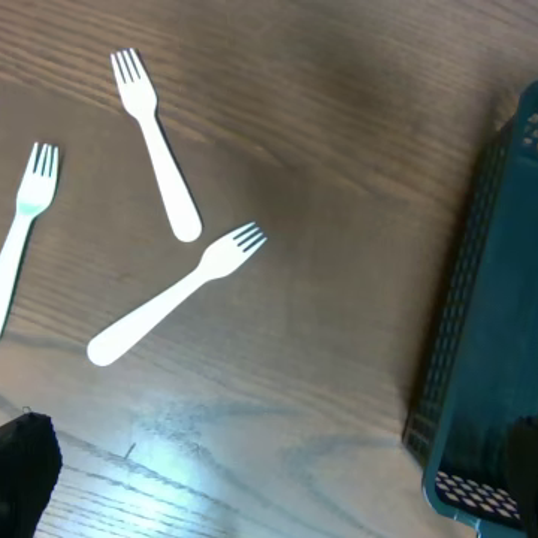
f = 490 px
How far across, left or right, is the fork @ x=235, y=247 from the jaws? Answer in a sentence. In the left-right direction, the fork @ x=235, y=247 is displaced from the claw by 3.3 centimetres left.
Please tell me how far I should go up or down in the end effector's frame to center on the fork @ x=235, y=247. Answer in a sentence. For the arm to point straight at the fork @ x=235, y=247, its up/down shift in gripper coordinates is 7.9 centimetres down.
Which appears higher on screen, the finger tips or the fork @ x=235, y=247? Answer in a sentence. The fork @ x=235, y=247 is higher in the camera image.
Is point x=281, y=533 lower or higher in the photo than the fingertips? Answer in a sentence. In the photo, point x=281, y=533 appears lower than the fingertips.
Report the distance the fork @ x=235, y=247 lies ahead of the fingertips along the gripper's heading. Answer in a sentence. The approach depth from the fingertips to the fork @ x=235, y=247 is about 27.7 centimetres.
